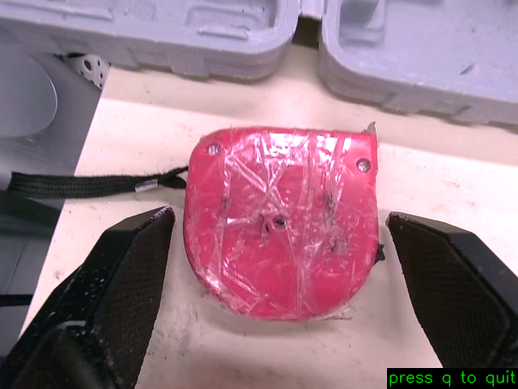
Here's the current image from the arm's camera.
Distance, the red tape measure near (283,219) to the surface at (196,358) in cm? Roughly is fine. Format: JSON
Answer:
{"answer_cm": 5}
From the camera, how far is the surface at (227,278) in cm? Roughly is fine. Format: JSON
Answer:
{"answer_cm": 8}
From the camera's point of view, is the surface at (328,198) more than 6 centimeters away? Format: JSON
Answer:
{"answer": true}
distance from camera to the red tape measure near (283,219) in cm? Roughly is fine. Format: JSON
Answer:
{"answer_cm": 8}
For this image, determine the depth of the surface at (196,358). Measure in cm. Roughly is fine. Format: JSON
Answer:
{"answer_cm": 9}
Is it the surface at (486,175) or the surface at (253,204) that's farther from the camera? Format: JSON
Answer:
{"answer": "surface at (486,175)"}
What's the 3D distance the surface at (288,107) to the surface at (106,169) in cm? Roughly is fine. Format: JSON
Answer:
{"answer_cm": 6}
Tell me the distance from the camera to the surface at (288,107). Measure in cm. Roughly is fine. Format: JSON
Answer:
{"answer_cm": 11}
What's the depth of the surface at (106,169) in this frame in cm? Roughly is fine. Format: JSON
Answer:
{"answer_cm": 10}
